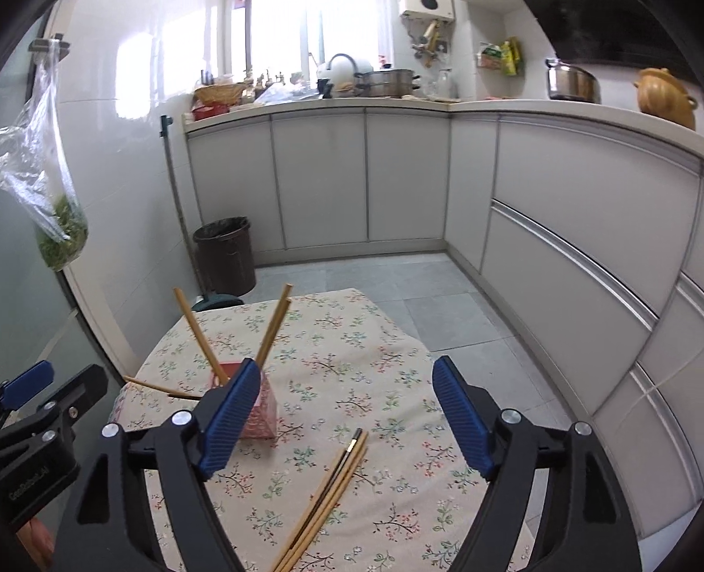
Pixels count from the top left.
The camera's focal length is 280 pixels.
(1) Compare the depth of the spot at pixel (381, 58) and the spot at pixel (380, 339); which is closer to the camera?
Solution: The spot at pixel (380, 339)
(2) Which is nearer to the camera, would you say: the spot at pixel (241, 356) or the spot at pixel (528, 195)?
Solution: The spot at pixel (241, 356)
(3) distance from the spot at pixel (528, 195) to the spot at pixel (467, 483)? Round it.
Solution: 78 cm
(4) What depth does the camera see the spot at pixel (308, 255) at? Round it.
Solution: 135 cm
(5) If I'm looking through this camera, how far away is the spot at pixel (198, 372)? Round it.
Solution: 44 cm
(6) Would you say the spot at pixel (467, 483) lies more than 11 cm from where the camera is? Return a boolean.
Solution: True
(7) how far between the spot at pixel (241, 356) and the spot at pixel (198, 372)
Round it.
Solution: 9 cm
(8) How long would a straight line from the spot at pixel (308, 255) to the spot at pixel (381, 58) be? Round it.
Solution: 135 cm
